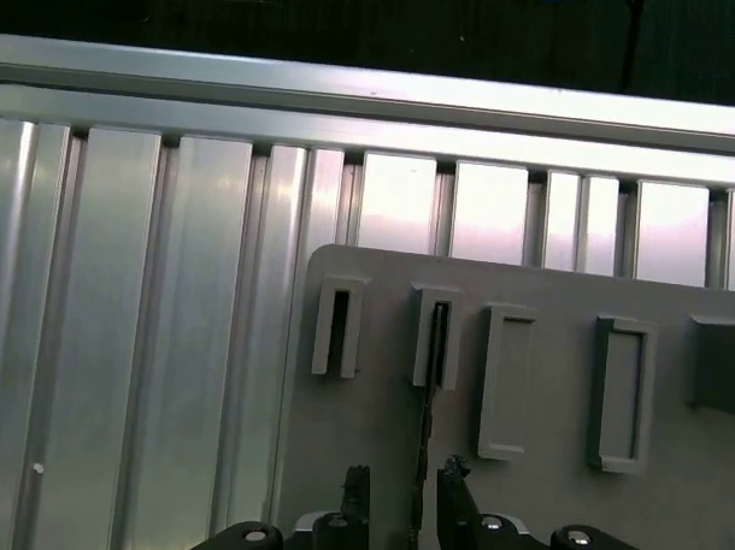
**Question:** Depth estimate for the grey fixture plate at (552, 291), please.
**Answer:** about 0.194 m

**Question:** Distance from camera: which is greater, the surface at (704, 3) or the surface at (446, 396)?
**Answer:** the surface at (704, 3)

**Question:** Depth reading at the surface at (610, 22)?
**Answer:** about 1.027 m

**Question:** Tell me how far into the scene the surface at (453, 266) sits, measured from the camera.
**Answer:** about 0.193 m

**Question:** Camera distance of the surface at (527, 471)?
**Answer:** about 0.190 m

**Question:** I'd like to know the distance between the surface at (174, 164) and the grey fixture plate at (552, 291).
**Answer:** about 0.166 m

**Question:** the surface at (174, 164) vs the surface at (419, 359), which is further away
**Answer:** the surface at (174, 164)

